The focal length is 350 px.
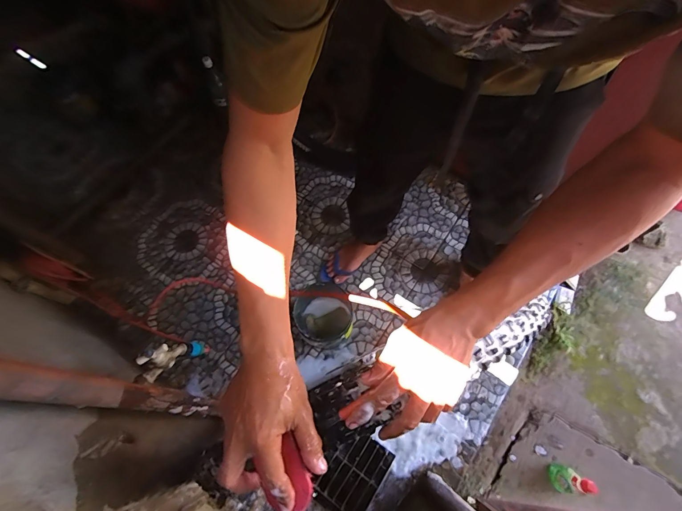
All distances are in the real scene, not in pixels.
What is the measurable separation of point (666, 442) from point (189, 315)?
1489 mm

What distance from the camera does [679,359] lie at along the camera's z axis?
3.460ft

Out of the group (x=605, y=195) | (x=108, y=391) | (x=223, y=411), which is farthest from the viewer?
(x=108, y=391)

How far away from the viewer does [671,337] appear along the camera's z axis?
3.583ft

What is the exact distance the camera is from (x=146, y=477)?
0.519 meters

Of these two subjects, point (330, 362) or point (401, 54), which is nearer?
point (401, 54)

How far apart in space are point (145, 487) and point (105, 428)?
124 mm

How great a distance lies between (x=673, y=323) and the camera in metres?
1.110

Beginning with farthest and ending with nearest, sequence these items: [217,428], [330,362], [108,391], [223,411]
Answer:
1. [330,362]
2. [217,428]
3. [108,391]
4. [223,411]

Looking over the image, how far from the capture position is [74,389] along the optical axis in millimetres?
446

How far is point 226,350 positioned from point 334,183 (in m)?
0.728

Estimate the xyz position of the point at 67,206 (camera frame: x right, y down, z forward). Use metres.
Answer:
(-1.087, -0.194, 1.373)

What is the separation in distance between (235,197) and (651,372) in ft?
4.342

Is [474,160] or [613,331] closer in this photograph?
[474,160]

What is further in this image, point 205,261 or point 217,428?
point 205,261

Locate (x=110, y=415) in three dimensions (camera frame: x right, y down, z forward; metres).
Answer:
(-0.390, 0.269, 0.584)

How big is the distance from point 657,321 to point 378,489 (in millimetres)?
1027

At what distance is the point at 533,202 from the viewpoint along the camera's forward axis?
28.19 inches

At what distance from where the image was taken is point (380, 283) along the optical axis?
120.1 cm

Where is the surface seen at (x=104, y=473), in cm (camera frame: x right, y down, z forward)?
(-31.4, 29.0, 46.0)

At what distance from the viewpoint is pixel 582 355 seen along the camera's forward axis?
1.079 m

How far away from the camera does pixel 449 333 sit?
0.368 meters

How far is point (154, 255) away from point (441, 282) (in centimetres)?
104.7
